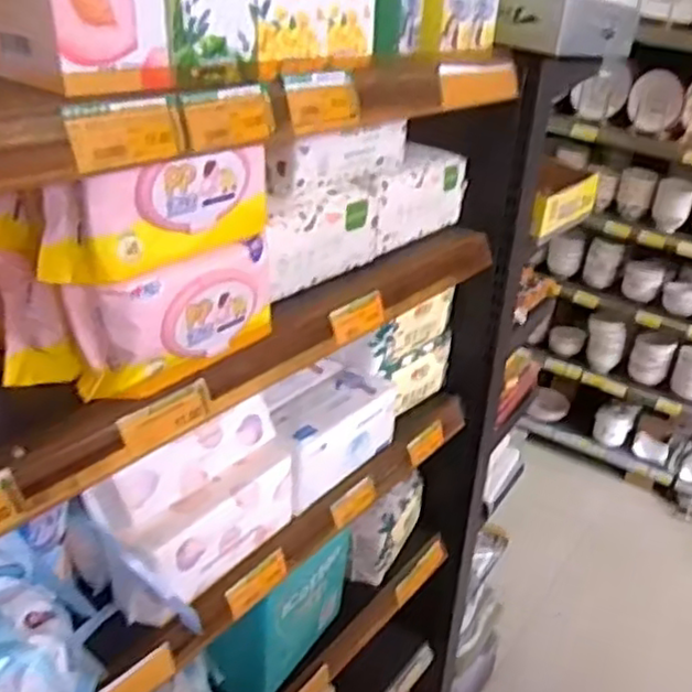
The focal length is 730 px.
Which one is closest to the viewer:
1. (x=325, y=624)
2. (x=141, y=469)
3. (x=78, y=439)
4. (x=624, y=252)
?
(x=78, y=439)

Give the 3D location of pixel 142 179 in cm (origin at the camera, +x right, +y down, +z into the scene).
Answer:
(-13.6, -11.2, 56.3)

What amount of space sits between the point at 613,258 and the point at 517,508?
3.205 ft

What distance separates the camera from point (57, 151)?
508 millimetres

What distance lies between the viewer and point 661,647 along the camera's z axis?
231.0 centimetres

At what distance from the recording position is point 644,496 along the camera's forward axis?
8.408 ft

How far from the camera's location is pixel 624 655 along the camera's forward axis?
231.8 centimetres

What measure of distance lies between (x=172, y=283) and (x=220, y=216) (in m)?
0.071

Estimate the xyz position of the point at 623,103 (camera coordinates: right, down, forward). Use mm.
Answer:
(871, -741, 2272)

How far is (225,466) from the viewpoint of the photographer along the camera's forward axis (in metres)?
0.793

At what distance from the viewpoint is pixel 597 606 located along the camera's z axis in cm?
238.8

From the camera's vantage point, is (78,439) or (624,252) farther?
(624,252)

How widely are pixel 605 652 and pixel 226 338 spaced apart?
2221 mm

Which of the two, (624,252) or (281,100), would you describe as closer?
(281,100)

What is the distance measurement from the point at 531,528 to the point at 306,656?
170.6cm

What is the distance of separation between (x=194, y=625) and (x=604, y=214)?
210.4cm

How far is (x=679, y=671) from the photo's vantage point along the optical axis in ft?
7.432

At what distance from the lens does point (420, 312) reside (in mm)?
1052

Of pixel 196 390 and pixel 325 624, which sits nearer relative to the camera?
pixel 196 390

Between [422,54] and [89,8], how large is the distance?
15.34 inches

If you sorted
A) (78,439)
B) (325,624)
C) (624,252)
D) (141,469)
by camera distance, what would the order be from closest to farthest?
(78,439)
(141,469)
(325,624)
(624,252)

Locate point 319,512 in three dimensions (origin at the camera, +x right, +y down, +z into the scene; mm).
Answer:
(-28, 209, 895)

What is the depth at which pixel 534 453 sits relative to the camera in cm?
281.5
